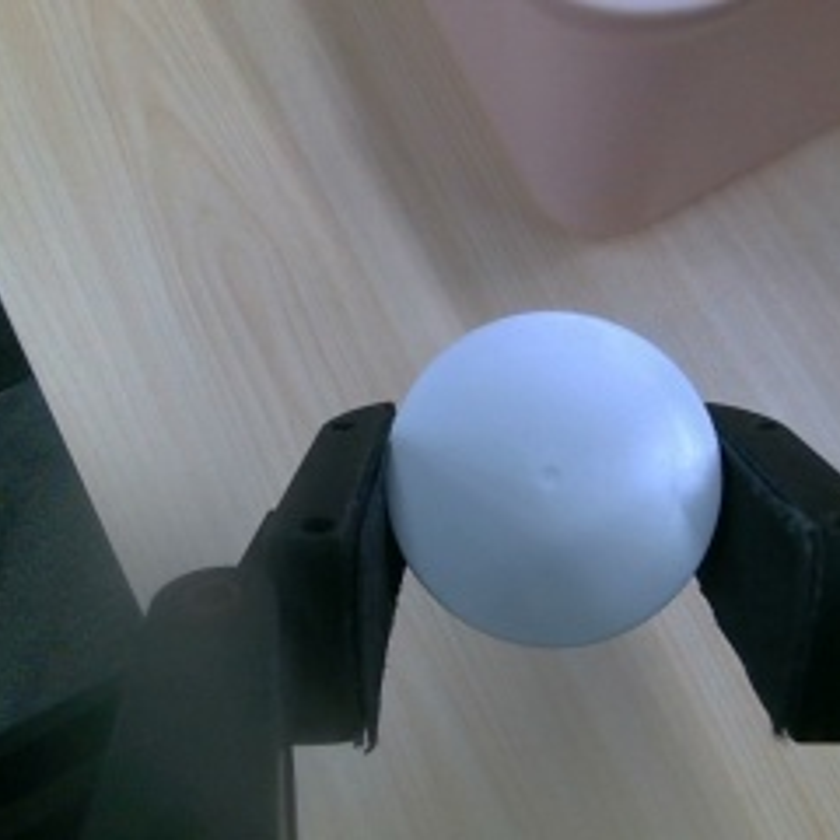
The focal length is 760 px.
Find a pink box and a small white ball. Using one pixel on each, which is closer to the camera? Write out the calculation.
Pink box: pixel (645, 96), depth ≈ 12.0 cm
Small white ball: pixel (554, 467), depth ≈ 8.8 cm
Depths: 8.8 < 12.0
Answer: small white ball
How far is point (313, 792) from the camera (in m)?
0.223
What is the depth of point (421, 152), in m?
0.226
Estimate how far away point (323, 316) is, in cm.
22.8
